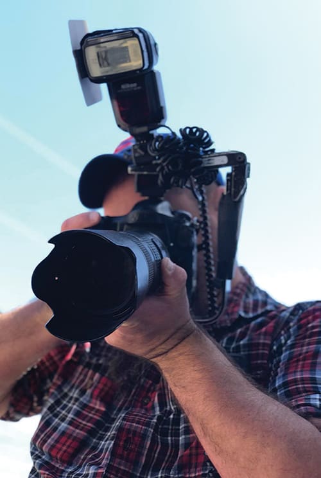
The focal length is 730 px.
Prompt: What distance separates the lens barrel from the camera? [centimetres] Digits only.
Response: 74.2

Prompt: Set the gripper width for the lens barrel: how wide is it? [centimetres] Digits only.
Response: 10.4

